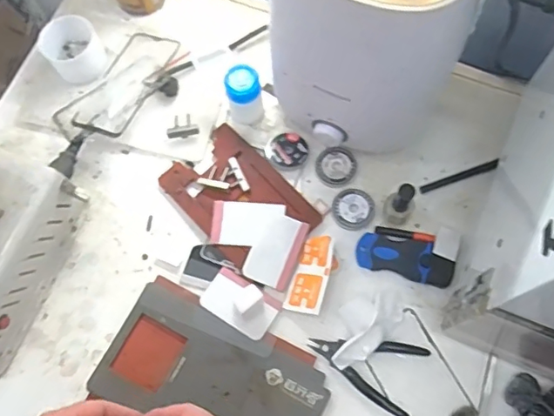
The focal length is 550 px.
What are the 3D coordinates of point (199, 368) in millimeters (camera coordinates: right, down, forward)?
(-81, 167, 564)

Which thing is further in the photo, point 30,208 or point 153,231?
point 153,231

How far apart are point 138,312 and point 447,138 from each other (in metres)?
0.40

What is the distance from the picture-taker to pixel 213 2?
0.74m

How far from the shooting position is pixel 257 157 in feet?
2.10

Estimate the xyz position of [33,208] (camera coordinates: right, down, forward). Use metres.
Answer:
(-0.249, 0.001, 0.558)

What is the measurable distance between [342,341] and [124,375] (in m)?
0.23

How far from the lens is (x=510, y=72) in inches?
25.22

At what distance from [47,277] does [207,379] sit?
0.21m

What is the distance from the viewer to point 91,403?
0.44m

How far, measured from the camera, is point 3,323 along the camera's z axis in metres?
0.56

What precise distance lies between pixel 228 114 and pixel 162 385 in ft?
1.06

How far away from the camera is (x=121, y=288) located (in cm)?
60.5

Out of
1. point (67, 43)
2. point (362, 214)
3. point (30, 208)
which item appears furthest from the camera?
point (67, 43)

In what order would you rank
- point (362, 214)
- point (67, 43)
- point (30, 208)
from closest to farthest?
point (30, 208) → point (362, 214) → point (67, 43)

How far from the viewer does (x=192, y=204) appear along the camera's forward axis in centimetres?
63.1

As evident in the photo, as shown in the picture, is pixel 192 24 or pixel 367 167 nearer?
pixel 367 167

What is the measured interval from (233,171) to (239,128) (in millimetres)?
70

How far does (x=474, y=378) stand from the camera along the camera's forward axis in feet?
1.82

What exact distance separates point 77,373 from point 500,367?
442 mm

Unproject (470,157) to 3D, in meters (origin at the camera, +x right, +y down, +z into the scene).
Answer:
(0.226, -0.058, 0.639)

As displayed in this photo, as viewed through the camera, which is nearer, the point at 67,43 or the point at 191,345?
the point at 191,345

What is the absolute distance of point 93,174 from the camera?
65.4cm
